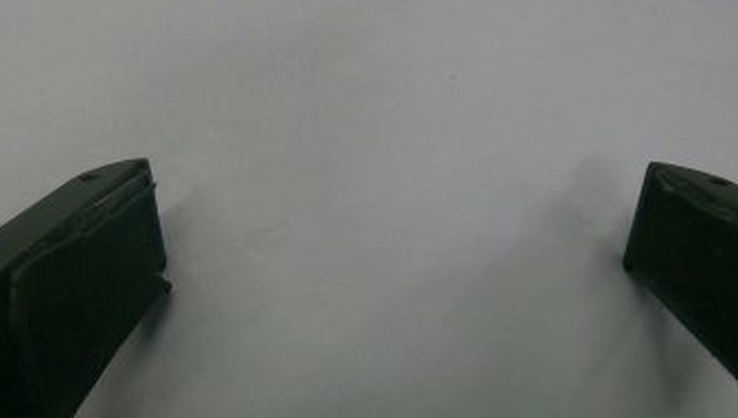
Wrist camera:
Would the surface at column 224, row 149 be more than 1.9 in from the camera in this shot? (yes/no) yes
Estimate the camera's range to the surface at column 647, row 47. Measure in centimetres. It's roughly 11.0 cm from the lens.
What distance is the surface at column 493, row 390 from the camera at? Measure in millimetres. Around 85 mm.
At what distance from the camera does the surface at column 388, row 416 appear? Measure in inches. The depth is 3.2 in.
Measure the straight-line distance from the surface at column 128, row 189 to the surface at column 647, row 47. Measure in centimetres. They're about 11.5 cm apart.
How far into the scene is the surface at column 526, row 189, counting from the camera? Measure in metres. It's about 0.098 m away.
